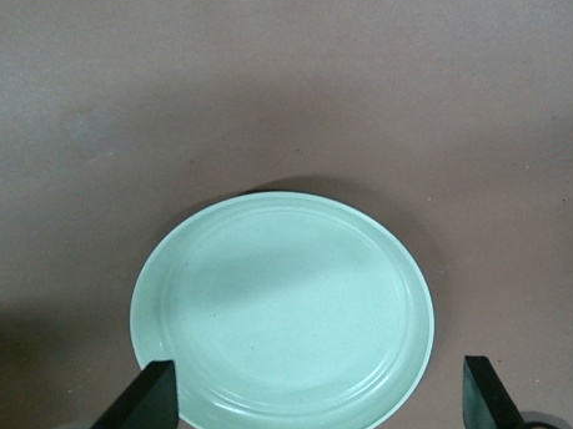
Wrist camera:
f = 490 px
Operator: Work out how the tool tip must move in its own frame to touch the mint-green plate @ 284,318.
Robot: You'd move 4 cm left, 5 cm down and 17 cm forward.
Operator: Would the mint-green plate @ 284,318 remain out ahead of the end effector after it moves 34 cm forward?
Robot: No.
